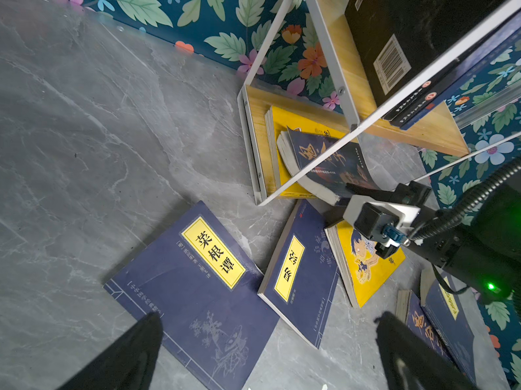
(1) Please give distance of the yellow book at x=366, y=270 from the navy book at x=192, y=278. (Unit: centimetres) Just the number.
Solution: 31.7
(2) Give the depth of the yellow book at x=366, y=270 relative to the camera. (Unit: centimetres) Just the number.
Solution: 41.8
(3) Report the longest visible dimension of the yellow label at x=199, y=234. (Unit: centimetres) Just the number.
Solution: 9.1
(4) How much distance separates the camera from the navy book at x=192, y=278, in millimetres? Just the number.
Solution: 260
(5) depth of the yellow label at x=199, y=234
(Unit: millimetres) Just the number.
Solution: 276
